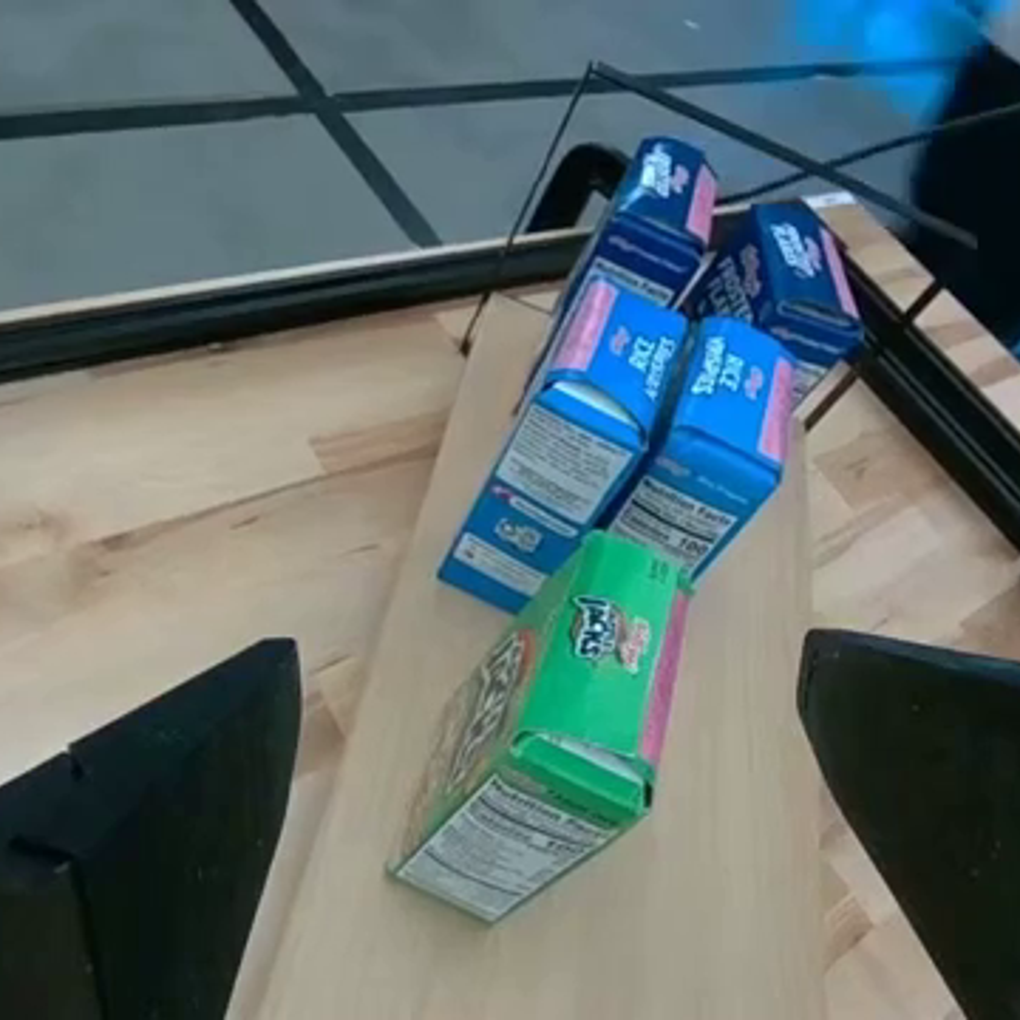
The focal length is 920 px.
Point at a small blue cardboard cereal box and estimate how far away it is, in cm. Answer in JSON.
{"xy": [585, 423], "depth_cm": 29.9}
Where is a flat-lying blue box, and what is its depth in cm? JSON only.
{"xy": [774, 281], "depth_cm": 38.4}
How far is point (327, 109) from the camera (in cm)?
224.1
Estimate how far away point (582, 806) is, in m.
0.23
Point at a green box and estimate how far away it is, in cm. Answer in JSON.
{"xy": [542, 774], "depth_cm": 22.7}
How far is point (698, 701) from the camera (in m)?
0.40
